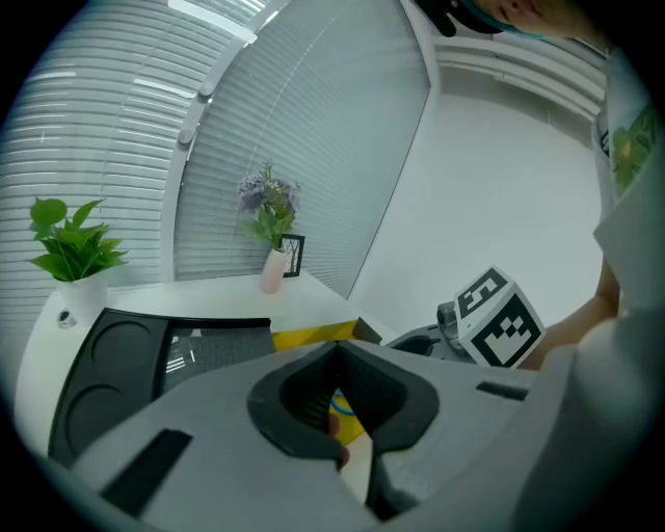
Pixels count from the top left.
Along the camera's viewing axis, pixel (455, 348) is 11.4 cm out.
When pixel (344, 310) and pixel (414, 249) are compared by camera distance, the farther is pixel (414, 249).
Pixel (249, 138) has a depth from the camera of 30.9 cm.
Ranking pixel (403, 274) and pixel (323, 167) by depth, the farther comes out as pixel (403, 274).
